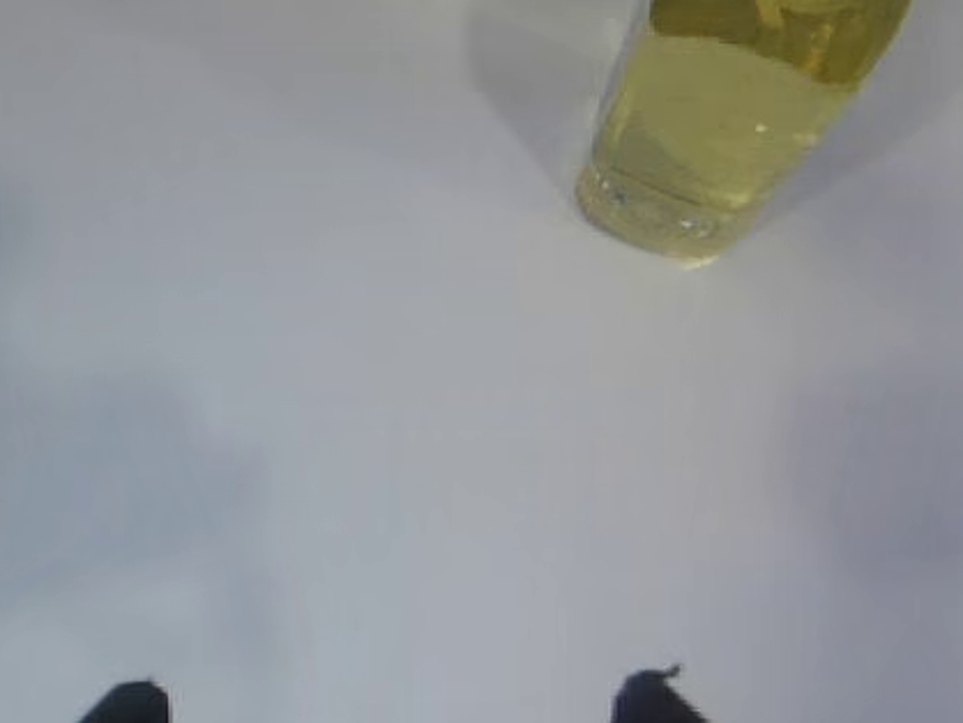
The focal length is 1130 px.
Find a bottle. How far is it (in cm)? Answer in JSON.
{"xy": [754, 42], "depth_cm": 26.6}
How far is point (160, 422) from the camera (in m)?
0.382
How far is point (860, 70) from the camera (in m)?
0.271
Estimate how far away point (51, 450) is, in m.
0.381
